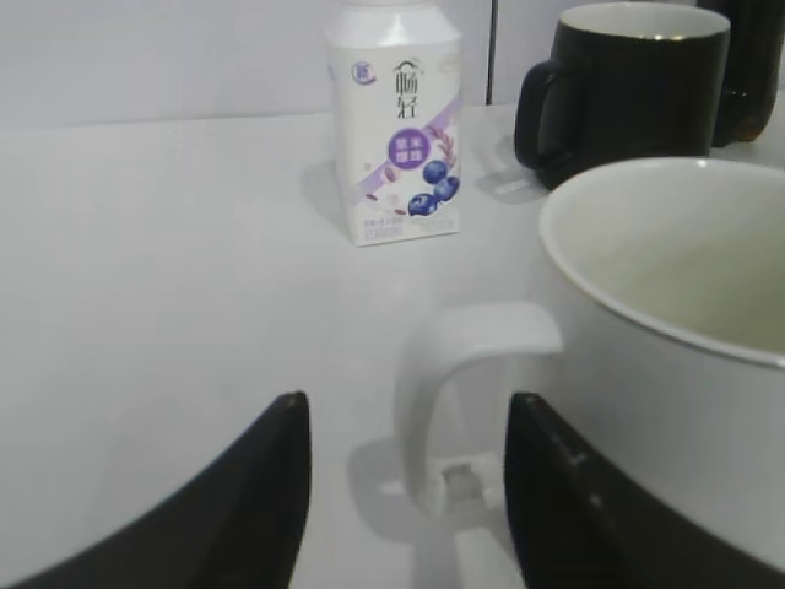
**Question:** Quick one: lateral offset from the jaws to the cup at (628,88)?
a. 0.106 metres right b. 0.106 metres left
**Answer:** a. 0.106 metres right

**Question:** Which vertical way does the arm shift, in its camera's picture, to aim straight at the cup at (628,88)?
a. down b. up
**Answer:** b. up

**Question:** How far must the end effector move forward until its tips are level with the cup at (628,88)?
a. 0.199 metres b. 0.347 metres c. 1.061 metres d. 0.607 metres
**Answer:** a. 0.199 metres

